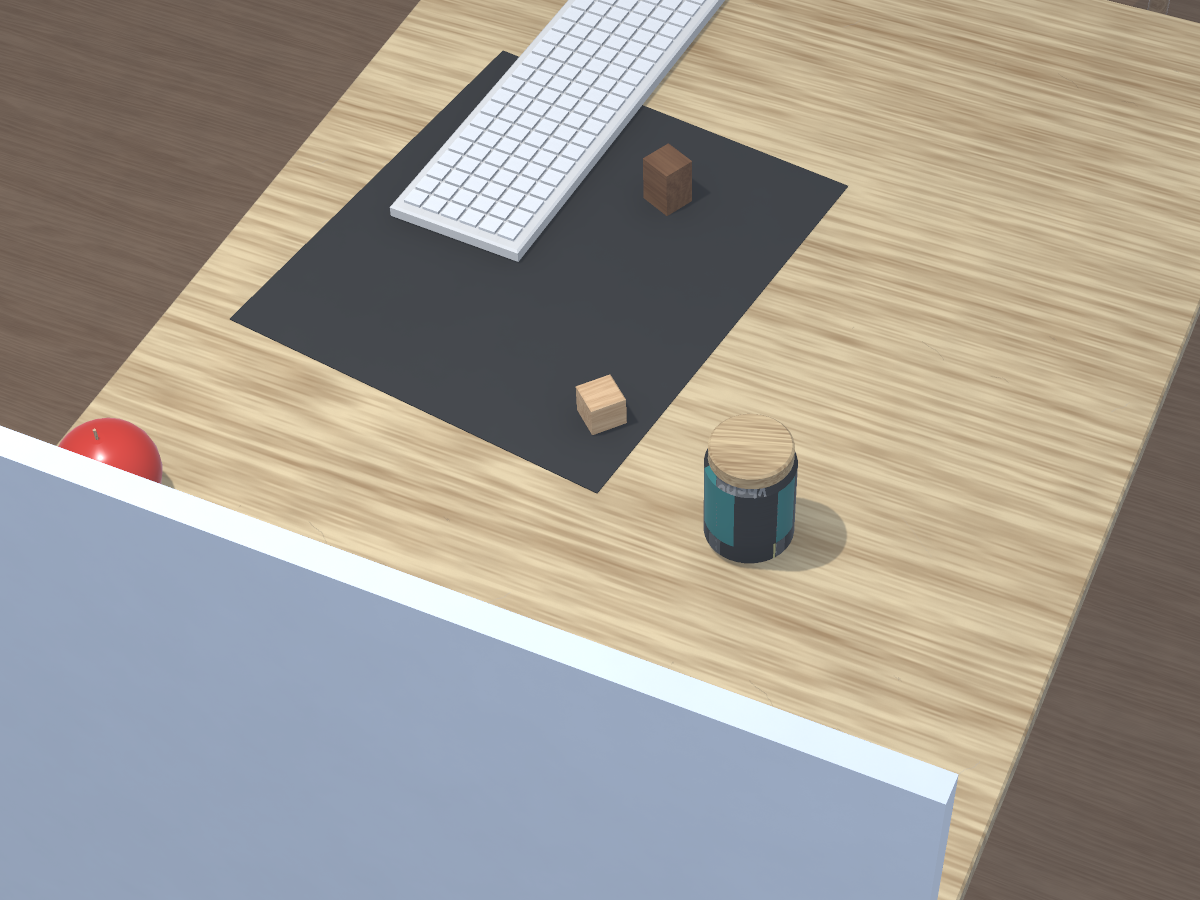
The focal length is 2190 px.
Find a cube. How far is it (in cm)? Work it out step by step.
Pixel: (601, 404)
Edges: (593, 381), (609, 428)
Size in pixels = √((609 - 593)² + (428 - 381)²) = 50 px
Physical size ≈ 4.0 cm
Distance from the camera = focal length · physical size / size in pixels = 2190 · 4.0 / 50 = 175.2 cm
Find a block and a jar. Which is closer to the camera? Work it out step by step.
Block: pixel (667, 179), depth ≈ 189.8 cm
Jar: pixel (750, 488), depth ≈ 160.7 cm
Comparison: 160.7 < 189.8
Closer to the camera: jar
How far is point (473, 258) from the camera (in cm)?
190.3
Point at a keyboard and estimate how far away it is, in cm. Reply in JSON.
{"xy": [549, 121], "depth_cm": 199.2}
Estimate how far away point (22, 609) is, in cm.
145.2
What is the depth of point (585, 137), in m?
1.98
